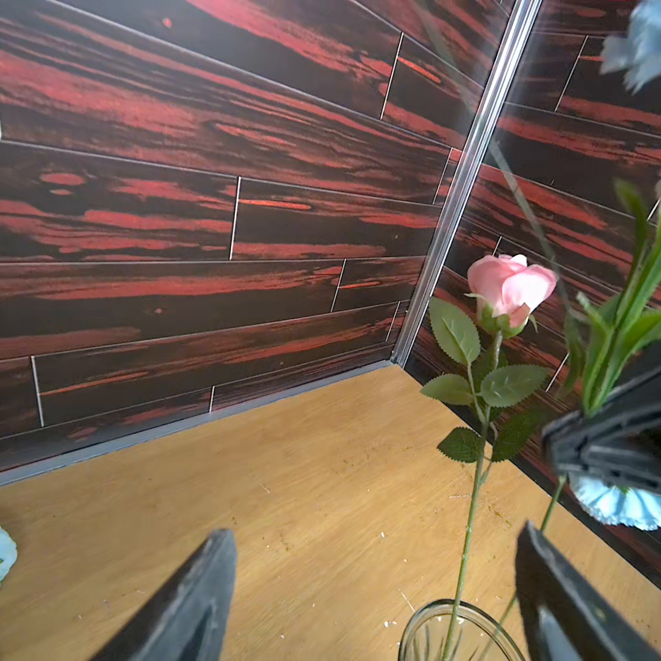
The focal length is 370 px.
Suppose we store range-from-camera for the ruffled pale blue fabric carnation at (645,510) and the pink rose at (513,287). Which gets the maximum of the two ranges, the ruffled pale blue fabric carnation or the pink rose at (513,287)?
the pink rose

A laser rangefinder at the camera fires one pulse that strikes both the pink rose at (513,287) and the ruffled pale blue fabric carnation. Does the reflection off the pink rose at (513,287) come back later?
yes

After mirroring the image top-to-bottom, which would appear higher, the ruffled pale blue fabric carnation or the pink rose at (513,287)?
the ruffled pale blue fabric carnation

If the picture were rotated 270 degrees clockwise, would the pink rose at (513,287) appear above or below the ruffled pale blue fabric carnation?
below

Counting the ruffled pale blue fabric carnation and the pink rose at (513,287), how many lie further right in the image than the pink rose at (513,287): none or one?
one

